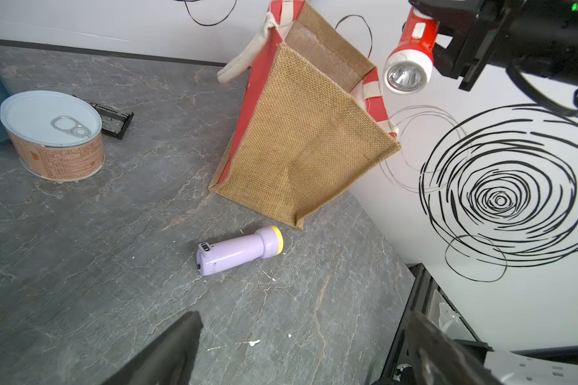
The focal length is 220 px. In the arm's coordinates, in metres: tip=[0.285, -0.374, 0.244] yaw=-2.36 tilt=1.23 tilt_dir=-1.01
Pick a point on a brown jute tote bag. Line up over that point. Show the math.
Brown jute tote bag: pixel (307, 149)
Where the gripper would land: (191, 364)
Gap right in the image ~ 0.062 m
Gap up in the image ~ 0.240 m
Image right, in the arm's axes = (cos(yaw), sin(yaw)) = (cos(-2.36), sin(-2.36)) = (-0.710, -0.704)
Image up, in the arm's axes = (-sin(yaw), cos(yaw)) = (0.704, -0.710)
Move = gap right * image right + gap up * image up = 0.062 * (-0.710, -0.704) + 0.240 * (0.704, -0.710) = (0.125, -0.214) m
Goal = tip + move = (0.285, -0.374) + (0.125, -0.214) = (0.410, -0.588) m
Length of the move = sqrt(0.125**2 + (-0.214)**2) = 0.248 m
Lined up already (within 0.02 m)? 0.248 >= 0.02, so no
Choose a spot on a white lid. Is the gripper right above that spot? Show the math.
White lid: pixel (52, 131)
Where the gripper would land: (191, 364)
Gap right in the image ~ -0.210 m
Gap up in the image ~ 0.177 m
Image right, in the arm's axes = (cos(yaw), sin(yaw)) = (cos(-2.36), sin(-2.36)) = (-0.710, -0.704)
Image up, in the arm's axes = (-sin(yaw), cos(yaw)) = (0.704, -0.710)
Move = gap right * image right + gap up * image up = -0.210 * (-0.710, -0.704) + 0.177 * (0.704, -0.710) = (0.274, 0.022) m
Goal = tip + move = (0.285, -0.374) + (0.274, 0.022) = (0.559, -0.352) m
Length of the move = sqrt(0.274**2 + 0.022**2) = 0.275 m
Lined up (within 0.02 m)? 0.275 >= 0.02, so no
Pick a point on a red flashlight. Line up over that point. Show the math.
Red flashlight: pixel (412, 50)
Where the gripper would land: (191, 364)
Gap right in the image ~ 0.068 m
Gap up in the image ~ 0.203 m
Image right, in the arm's axes = (cos(yaw), sin(yaw)) = (cos(-2.36), sin(-2.36)) = (-0.710, -0.704)
Image up, in the arm's axes = (-sin(yaw), cos(yaw)) = (0.704, -0.710)
Move = gap right * image right + gap up * image up = 0.068 * (-0.710, -0.704) + 0.203 * (0.704, -0.710) = (0.095, -0.192) m
Goal = tip + move = (0.285, -0.374) + (0.095, -0.192) = (0.380, -0.566) m
Length of the move = sqrt(0.095**2 + (-0.192)**2) = 0.214 m
Lined up already (within 0.02 m)? 0.214 >= 0.02, so no
